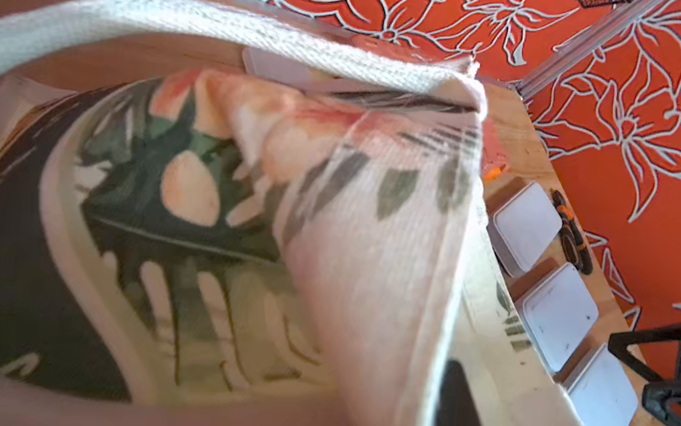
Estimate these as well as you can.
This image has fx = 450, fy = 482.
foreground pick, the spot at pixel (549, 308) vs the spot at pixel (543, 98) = the spot at pixel (549, 308)
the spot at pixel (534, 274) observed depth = 692 mm
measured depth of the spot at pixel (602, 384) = 631 mm
